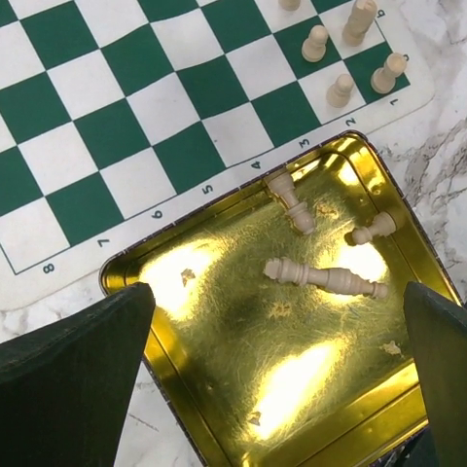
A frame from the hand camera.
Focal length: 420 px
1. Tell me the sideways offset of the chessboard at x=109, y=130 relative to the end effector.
left by 11.5 centimetres
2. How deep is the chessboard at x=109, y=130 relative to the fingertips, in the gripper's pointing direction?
15.0 centimetres
